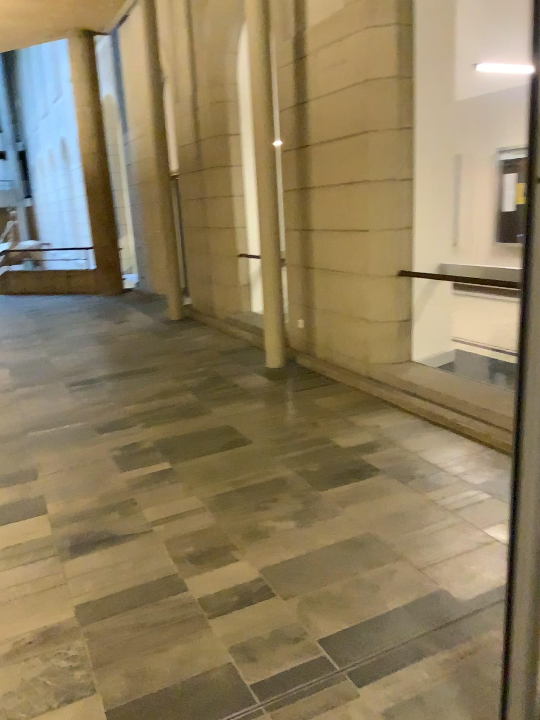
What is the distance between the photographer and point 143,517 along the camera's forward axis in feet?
10.1

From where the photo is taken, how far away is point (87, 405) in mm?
4855

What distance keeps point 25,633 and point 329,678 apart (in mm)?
1169

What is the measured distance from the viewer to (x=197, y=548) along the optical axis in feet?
9.17

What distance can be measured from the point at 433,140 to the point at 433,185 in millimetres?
368

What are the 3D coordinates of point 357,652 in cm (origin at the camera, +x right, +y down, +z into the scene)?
(31, 105, 209)

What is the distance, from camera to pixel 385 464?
358 cm

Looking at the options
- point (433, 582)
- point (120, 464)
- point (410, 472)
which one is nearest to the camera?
point (433, 582)

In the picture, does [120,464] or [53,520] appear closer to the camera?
[53,520]

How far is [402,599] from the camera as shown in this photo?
93.0 inches

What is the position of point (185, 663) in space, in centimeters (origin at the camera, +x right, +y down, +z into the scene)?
(-29, 109, 209)

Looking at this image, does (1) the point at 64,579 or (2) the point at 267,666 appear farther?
(1) the point at 64,579

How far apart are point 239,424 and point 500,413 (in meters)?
1.81

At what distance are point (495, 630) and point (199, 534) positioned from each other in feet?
4.53

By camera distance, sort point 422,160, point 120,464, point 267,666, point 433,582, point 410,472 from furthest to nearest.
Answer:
point 422,160, point 120,464, point 410,472, point 433,582, point 267,666

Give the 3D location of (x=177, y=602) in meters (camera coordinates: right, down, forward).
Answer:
(-0.37, 1.01, 2.42)

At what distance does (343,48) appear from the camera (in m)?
4.83

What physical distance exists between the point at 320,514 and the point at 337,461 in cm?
65

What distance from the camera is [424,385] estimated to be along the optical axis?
184 inches

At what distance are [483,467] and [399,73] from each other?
10.3ft

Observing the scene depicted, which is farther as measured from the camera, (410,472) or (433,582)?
(410,472)

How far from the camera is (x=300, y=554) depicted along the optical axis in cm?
271

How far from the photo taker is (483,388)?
453 cm
